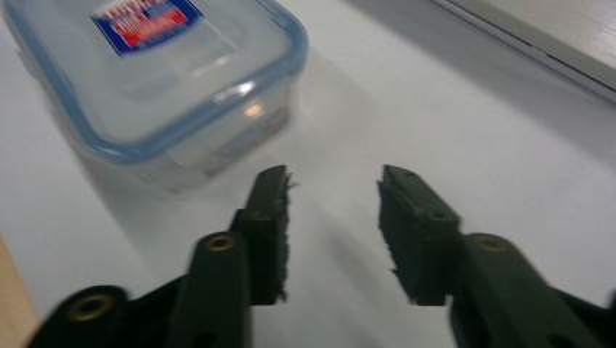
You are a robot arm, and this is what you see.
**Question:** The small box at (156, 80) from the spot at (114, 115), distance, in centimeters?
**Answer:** 1.9 centimeters

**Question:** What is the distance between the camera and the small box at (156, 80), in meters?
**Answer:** 0.113 meters

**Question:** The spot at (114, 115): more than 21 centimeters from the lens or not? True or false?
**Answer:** false

